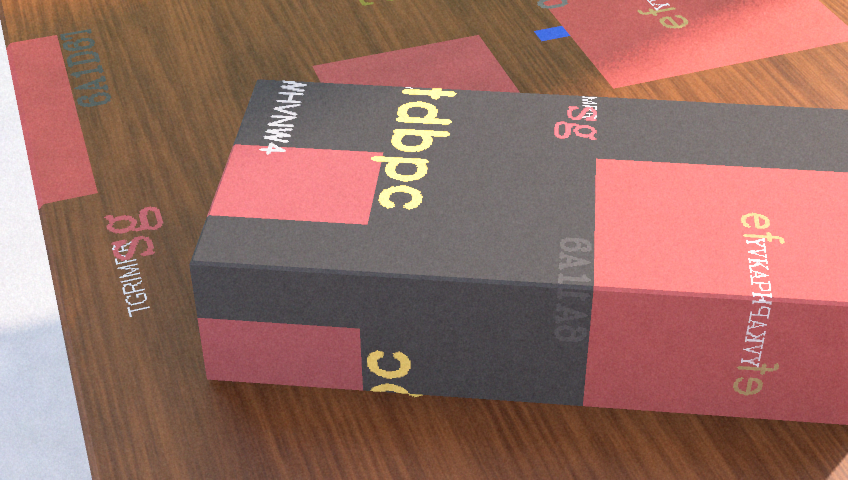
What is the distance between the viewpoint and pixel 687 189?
1.214 ft

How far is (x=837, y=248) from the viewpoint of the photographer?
35.0cm

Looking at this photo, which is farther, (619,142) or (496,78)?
(496,78)

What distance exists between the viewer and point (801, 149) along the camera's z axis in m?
0.38

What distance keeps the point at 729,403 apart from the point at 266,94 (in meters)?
0.16

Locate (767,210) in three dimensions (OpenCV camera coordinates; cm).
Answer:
(9.1, -0.8, 36.3)

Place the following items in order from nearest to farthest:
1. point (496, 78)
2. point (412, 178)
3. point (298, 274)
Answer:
1. point (298, 274)
2. point (412, 178)
3. point (496, 78)

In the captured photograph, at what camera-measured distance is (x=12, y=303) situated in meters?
1.37

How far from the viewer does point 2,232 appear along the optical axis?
1456 millimetres

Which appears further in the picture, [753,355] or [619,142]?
[619,142]

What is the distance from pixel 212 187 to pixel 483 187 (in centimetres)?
11.1

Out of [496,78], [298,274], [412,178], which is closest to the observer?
[298,274]

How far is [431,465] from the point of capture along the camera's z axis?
1.155ft

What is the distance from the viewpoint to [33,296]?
1.38 metres

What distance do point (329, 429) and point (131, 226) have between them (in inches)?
4.27

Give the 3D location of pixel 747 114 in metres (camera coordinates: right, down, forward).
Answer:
(0.094, -0.036, 0.397)

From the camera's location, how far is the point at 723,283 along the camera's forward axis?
1.117 feet

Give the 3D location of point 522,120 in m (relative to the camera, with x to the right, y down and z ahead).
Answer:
(0.028, -0.034, 0.396)

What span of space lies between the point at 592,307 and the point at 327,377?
0.248ft

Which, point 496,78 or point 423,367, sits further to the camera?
point 496,78

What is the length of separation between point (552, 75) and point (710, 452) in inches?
7.15

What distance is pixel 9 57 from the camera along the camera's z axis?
0.51 meters
